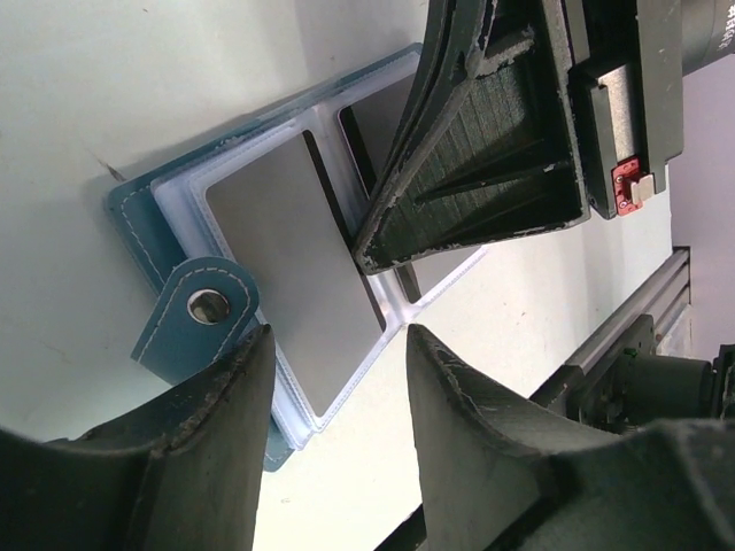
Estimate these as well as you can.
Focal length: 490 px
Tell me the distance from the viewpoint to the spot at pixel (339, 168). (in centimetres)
Approximately 17.8 centimetres
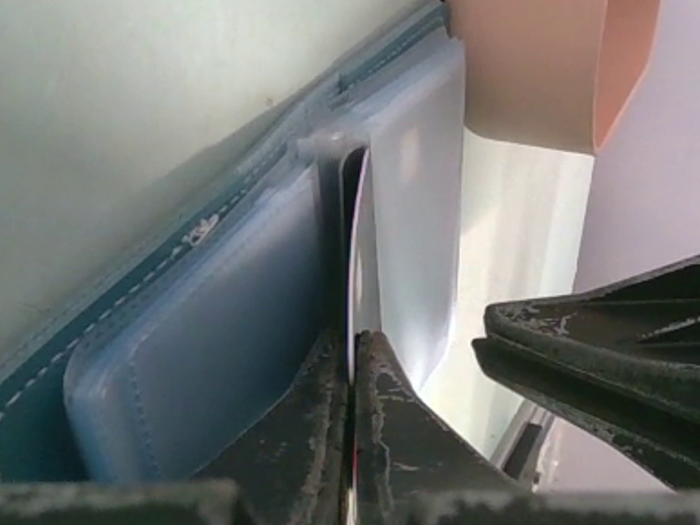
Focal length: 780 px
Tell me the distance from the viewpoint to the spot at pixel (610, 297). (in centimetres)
Approximately 21.4 centimetres
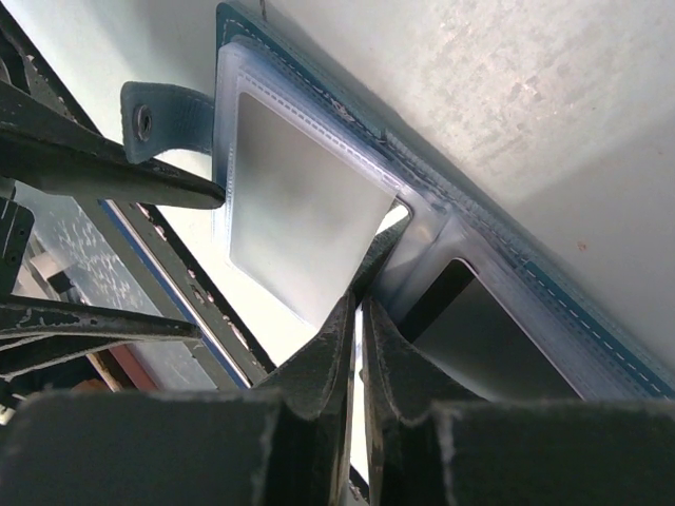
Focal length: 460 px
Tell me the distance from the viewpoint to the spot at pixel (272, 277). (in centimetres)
Approximately 17.0 centimetres
